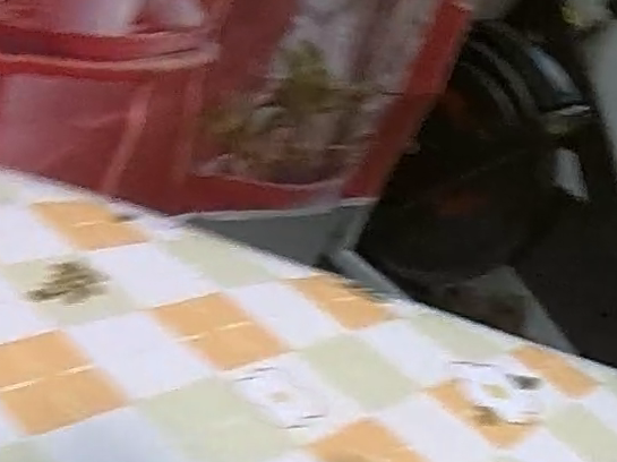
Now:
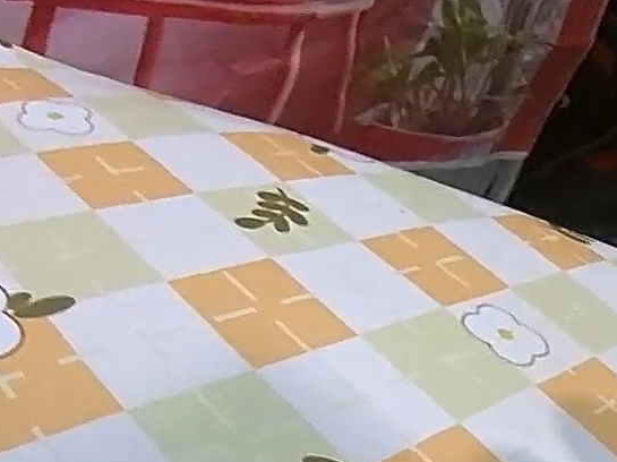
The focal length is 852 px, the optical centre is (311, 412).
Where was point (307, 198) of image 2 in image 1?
[101, 268]
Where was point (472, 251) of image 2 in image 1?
[259, 316]
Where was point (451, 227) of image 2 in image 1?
[242, 292]
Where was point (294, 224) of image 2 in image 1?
[86, 295]
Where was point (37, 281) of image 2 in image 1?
out of view
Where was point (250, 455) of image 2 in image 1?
out of view
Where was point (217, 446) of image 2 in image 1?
out of view
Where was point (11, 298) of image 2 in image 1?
out of view
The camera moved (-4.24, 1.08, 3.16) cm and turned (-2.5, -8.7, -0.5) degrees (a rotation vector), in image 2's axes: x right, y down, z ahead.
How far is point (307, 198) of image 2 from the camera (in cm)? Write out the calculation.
Match in image 1: (101, 268)
Lens distortion: too large to triangulate
Estimated depth ≈ 43.7 cm
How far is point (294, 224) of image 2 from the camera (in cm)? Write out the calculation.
Match in image 1: (86, 295)
Lens distortion: too large to triangulate
Estimated depth ≈ 41.2 cm
